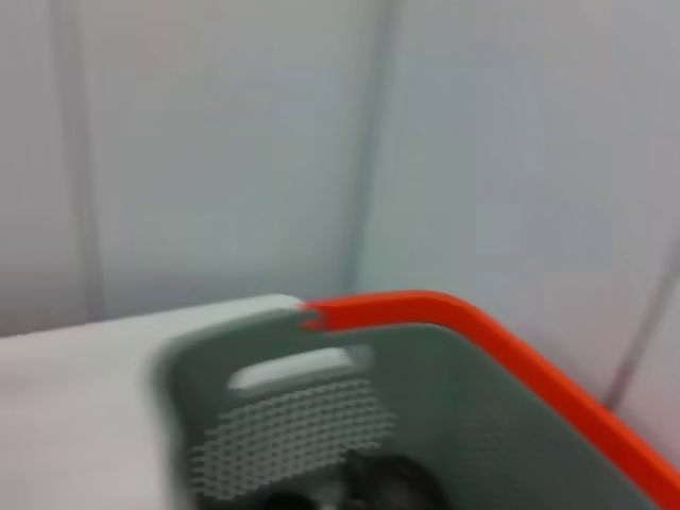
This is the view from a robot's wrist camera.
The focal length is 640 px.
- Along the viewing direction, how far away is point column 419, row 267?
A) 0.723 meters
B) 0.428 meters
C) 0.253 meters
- A)
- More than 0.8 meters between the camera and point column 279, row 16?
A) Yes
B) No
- B)
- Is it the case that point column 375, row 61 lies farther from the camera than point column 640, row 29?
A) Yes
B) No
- A)
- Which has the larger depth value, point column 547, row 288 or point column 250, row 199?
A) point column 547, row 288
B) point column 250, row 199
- B)
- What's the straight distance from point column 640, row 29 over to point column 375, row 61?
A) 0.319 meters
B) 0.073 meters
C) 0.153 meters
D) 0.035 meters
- A)
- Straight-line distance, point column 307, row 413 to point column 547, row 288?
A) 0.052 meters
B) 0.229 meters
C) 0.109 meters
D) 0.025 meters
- B)
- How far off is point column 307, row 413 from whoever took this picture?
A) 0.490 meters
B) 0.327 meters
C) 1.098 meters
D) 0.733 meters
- A)
